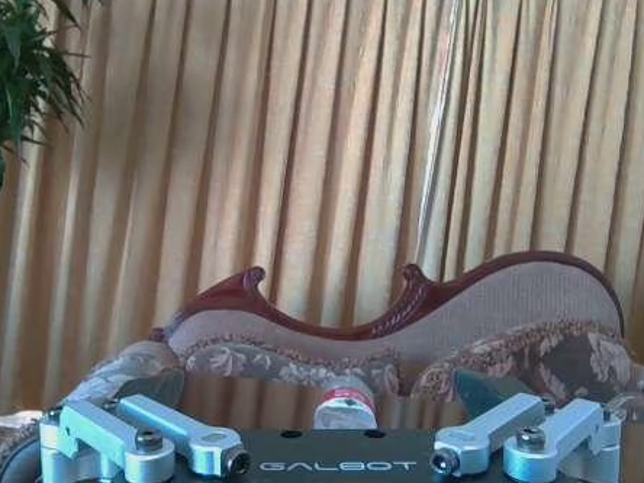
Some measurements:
Question: Need to know the nearer one: the surface at (80, 332) or the surface at (418, 332).
Answer: The surface at (418, 332).

Question: Need to know the nearer one: the surface at (110, 240) or the surface at (213, 299).
Answer: The surface at (213, 299).

Question: Need to know the nearer one: the surface at (289, 328) or the surface at (596, 29).
Answer: The surface at (289, 328).

Question: Give the depth of the surface at (3, 271) relative to the camera. [metres]
Answer: 2.43 m.

